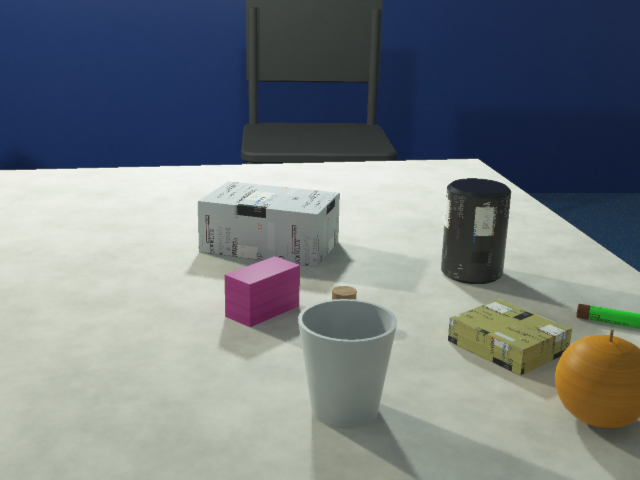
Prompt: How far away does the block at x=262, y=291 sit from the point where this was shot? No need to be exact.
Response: 85 centimeters.

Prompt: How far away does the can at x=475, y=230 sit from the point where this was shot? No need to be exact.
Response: 95 centimeters.

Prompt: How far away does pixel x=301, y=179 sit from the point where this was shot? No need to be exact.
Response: 139 centimeters.

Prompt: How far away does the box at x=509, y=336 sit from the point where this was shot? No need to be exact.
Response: 78 centimeters.

